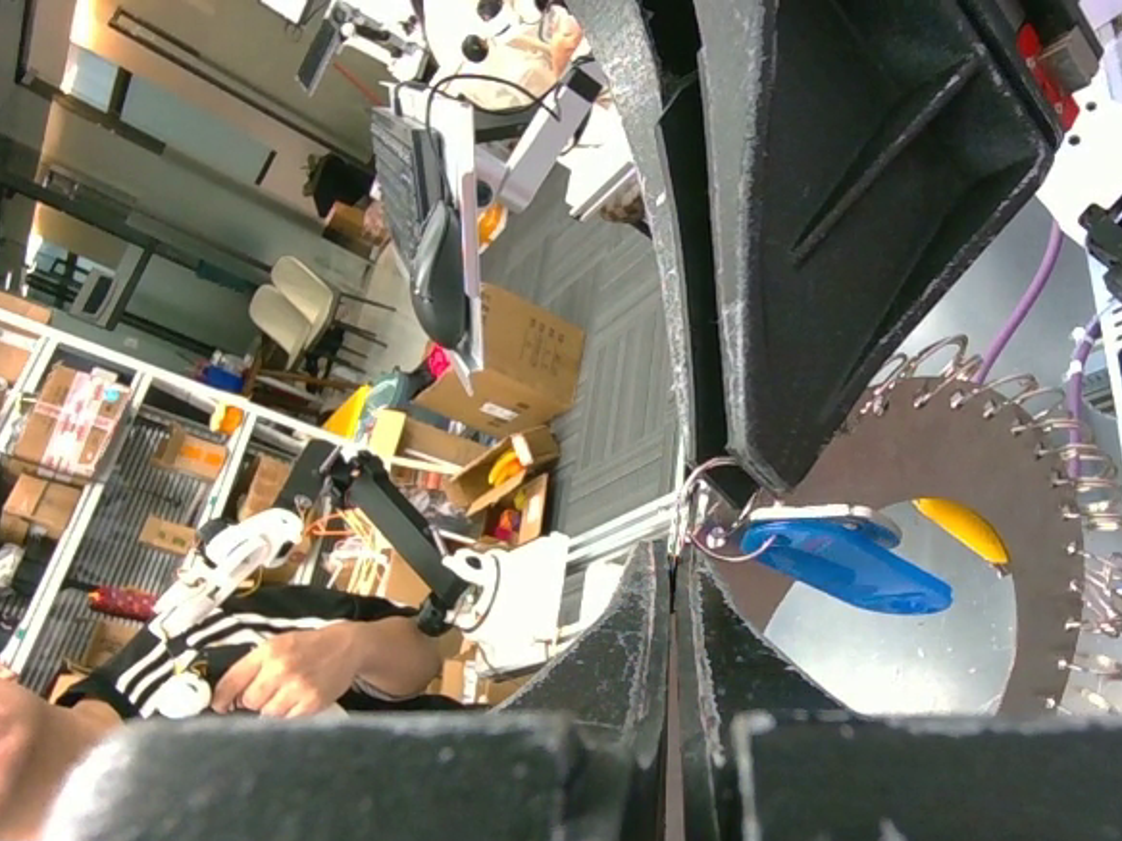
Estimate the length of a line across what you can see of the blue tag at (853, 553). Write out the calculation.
Real size: about 1.6 cm
Edges: (833, 597), (868, 522)
Apparent size = sqrt((868 - 833)^2 + (597 - 522)^2) = 83 px
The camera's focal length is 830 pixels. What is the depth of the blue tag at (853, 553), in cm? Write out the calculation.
Depth = focal length * real size / apparent size = 830 * 1.6 / 83 = 16.0 cm
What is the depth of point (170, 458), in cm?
328.0
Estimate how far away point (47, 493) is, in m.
2.918
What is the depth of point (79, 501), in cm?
297.5
